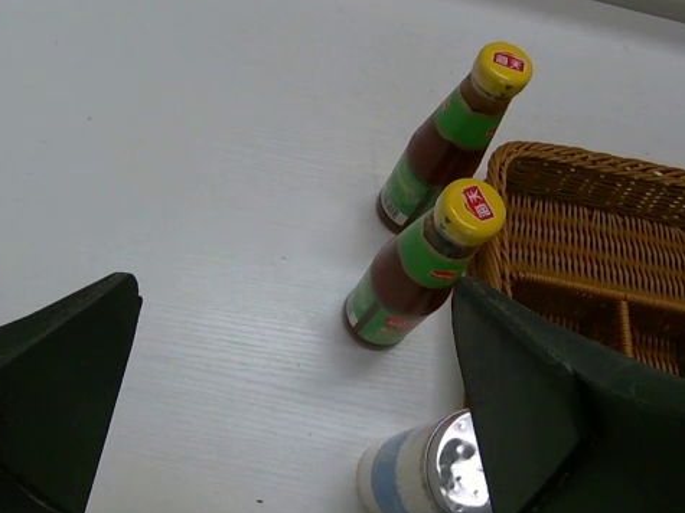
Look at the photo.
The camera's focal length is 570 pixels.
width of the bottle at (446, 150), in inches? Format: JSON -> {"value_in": 1.8}
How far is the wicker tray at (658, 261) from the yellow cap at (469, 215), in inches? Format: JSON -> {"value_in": 12.9}
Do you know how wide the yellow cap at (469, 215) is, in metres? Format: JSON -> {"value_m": 0.033}
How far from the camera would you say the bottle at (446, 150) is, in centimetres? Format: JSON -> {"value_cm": 38.0}
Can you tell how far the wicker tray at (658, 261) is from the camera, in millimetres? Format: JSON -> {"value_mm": 503}
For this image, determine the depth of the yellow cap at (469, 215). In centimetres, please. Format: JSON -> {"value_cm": 27.6}
